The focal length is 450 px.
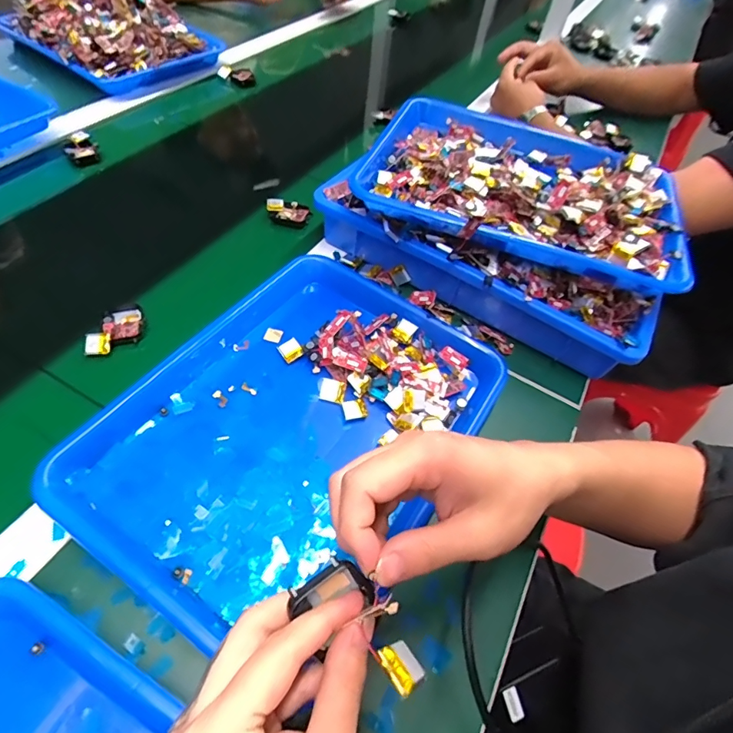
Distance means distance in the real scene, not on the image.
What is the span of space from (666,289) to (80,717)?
523mm

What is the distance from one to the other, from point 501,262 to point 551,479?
27.0cm

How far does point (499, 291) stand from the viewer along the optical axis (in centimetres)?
43.6

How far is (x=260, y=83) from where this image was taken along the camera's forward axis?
1.010m

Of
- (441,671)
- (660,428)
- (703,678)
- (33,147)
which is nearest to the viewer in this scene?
(703,678)

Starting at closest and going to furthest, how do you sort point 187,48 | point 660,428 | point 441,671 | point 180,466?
point 441,671 < point 180,466 < point 187,48 < point 660,428

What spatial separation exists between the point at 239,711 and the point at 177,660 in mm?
150

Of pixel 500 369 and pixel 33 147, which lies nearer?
pixel 500 369

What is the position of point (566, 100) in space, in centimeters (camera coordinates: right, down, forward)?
(35.4, -47.1, 79.3)

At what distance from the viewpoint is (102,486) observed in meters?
0.331

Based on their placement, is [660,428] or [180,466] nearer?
[180,466]

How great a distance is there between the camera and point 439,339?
0.451 metres

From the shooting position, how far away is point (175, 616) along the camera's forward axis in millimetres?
276

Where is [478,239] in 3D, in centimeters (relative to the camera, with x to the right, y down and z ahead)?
(10.7, -12.2, 42.9)

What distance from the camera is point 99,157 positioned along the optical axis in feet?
1.945

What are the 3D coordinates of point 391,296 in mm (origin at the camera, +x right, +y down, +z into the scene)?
(26, -72, 461)

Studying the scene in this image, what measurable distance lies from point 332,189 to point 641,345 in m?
0.345

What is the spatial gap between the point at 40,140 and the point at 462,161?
541 mm

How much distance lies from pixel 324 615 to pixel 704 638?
0.227 metres

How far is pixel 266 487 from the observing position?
0.349 m

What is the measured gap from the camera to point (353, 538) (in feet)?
0.687

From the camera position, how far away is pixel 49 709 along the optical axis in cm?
26.1

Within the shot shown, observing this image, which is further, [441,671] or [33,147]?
[33,147]
